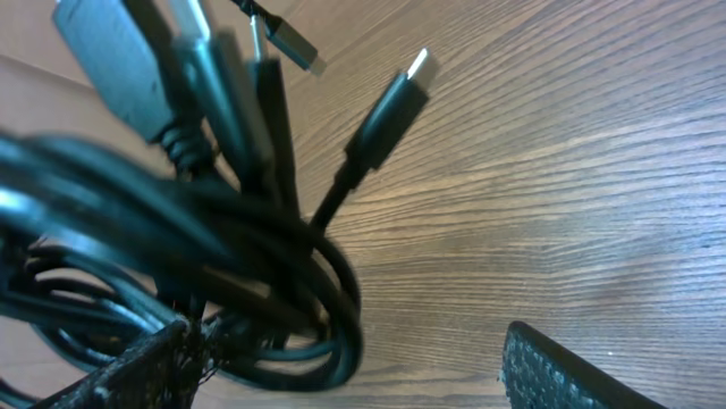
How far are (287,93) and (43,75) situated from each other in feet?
2.301

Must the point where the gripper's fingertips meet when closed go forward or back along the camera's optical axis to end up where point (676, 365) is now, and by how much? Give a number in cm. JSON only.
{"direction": "forward", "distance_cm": 10.6}

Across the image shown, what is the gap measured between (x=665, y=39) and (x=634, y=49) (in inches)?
0.62

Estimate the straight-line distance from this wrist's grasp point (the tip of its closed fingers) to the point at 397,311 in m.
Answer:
0.257

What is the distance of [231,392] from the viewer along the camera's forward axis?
515mm

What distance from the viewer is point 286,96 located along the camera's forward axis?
570 millimetres

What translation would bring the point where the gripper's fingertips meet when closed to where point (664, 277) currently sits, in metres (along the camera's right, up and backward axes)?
(0.176, -0.008, -0.116)

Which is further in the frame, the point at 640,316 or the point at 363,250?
the point at 363,250

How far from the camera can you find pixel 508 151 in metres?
0.294

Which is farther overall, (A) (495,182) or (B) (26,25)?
(B) (26,25)

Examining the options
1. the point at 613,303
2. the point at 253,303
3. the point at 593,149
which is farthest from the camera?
the point at 593,149

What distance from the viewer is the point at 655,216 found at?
0.719ft

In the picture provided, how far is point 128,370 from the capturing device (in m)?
0.065

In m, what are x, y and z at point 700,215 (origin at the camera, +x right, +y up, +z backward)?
(0.192, -0.007, -0.205)

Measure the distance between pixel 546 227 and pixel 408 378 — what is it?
17.2 cm

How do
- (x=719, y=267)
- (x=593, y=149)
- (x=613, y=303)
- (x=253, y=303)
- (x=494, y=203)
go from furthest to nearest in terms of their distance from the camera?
(x=494, y=203)
(x=593, y=149)
(x=613, y=303)
(x=719, y=267)
(x=253, y=303)

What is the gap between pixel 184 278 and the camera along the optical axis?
8.8 centimetres

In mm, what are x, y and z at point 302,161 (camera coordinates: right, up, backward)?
(-78, 56, -503)

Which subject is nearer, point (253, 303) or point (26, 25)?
point (253, 303)

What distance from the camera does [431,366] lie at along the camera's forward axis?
12.01 inches

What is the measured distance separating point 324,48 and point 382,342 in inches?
15.59

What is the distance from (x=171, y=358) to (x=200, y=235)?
1.11 inches

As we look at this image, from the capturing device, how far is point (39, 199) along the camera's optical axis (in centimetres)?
8.0

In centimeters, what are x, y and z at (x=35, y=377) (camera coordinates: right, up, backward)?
(-66.7, -35.9, -75.2)

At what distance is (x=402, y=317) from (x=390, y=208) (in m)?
0.105

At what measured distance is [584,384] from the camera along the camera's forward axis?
0.206ft

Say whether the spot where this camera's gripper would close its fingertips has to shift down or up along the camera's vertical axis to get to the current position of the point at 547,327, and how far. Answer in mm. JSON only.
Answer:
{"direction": "down", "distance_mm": 50}
